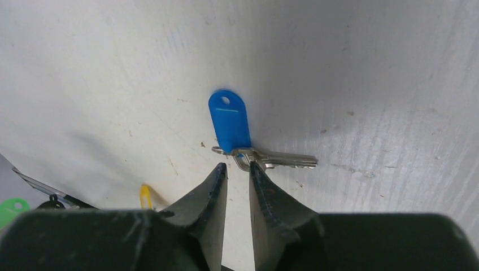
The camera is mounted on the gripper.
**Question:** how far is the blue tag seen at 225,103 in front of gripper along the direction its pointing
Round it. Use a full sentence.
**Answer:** The approach depth from the fingertips to the blue tag seen at 225,103 is about 2 centimetres.

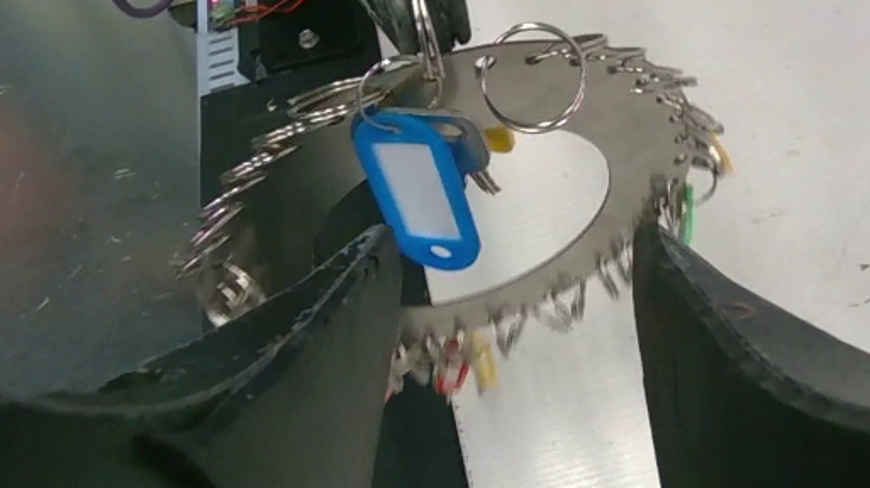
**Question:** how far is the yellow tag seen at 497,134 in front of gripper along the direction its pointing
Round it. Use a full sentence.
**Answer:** The approach depth from the fingertips to the yellow tag seen at 497,134 is about 2 centimetres.

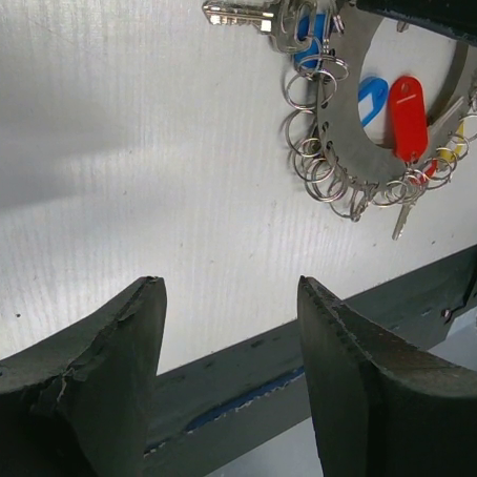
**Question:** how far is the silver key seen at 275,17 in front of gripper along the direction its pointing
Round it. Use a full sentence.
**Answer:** The approach depth from the fingertips to the silver key seen at 275,17 is about 11 centimetres.

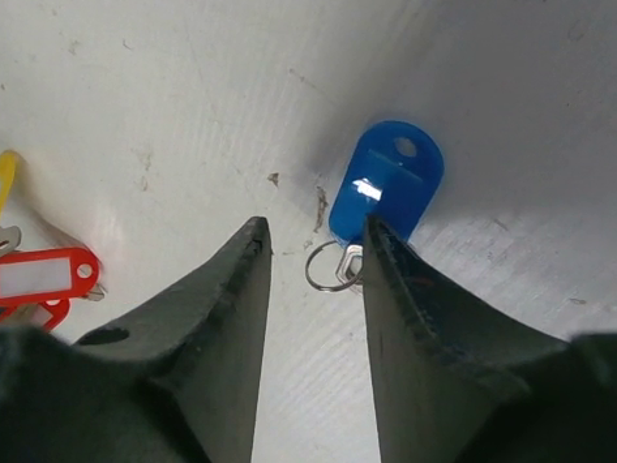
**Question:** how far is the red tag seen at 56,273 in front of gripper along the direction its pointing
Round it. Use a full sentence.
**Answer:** The approach depth from the fingertips to the red tag seen at 56,273 is about 4 centimetres.

